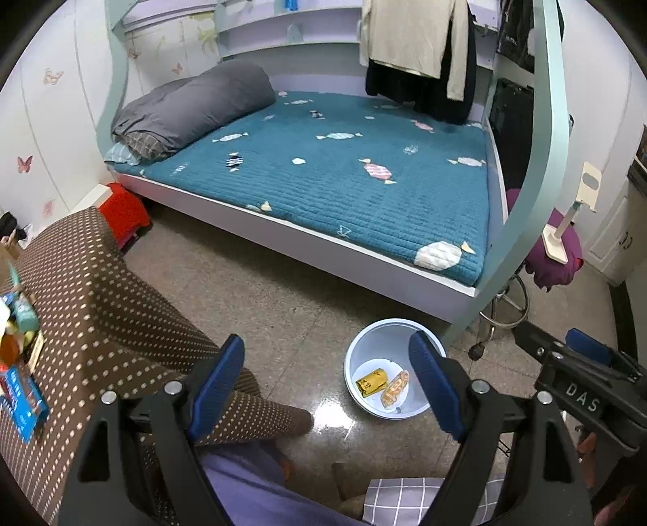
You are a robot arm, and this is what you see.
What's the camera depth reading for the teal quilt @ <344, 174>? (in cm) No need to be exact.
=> 68
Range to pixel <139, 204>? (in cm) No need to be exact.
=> 109
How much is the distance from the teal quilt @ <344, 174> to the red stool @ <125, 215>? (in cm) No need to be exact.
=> 121
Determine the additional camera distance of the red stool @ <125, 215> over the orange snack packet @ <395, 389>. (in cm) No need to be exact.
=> 34
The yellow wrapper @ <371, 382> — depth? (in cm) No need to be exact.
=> 69
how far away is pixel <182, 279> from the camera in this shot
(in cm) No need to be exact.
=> 100
